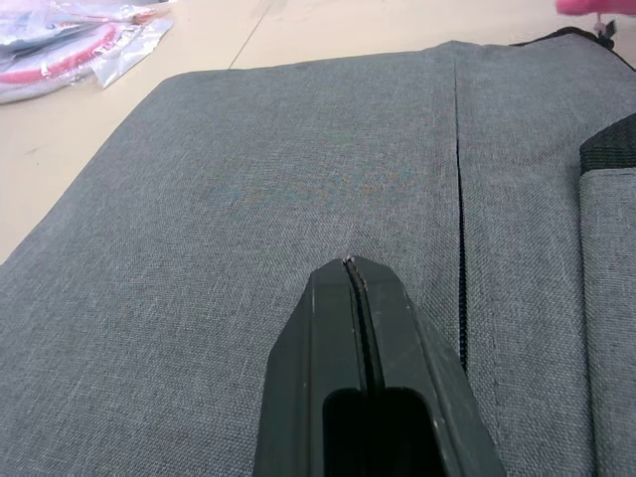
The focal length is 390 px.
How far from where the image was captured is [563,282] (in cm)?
9.0

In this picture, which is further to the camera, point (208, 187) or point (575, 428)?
point (208, 187)

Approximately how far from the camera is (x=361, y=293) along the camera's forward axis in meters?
0.079

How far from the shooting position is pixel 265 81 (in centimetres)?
20.0

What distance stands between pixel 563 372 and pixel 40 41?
54.9 cm

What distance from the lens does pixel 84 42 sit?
0.426 m

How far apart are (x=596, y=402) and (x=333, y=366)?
52mm

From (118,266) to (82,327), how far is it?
20 millimetres

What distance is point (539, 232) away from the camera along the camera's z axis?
0.101 meters

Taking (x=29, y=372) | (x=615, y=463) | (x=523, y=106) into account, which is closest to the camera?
(x=615, y=463)

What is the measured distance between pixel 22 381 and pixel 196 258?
5.4 centimetres

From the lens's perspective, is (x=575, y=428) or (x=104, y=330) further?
(x=104, y=330)

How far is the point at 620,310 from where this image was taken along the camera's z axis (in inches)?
3.20

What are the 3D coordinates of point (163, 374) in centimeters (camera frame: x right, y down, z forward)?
(-3.8, 3.4, 9.7)

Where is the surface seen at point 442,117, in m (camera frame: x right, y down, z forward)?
(0.047, -0.045, 0.147)

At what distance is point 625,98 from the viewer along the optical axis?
0.137 metres

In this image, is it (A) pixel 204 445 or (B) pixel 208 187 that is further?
(B) pixel 208 187

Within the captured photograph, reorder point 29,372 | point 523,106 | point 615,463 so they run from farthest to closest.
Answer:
point 523,106, point 29,372, point 615,463

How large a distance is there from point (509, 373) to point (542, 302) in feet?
0.064

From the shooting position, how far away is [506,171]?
12.1 cm

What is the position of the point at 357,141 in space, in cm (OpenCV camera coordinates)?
(1.5, -3.5, 14.3)

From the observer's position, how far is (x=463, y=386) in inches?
2.39

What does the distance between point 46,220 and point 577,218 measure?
180mm
